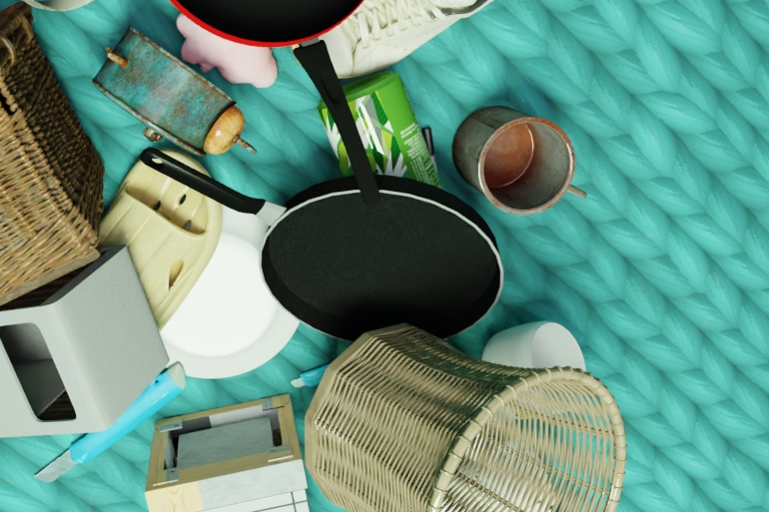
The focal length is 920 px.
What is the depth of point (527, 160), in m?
0.822
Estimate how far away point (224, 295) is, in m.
0.905
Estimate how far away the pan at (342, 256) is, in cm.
83.3
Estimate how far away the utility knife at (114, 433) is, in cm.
93.8
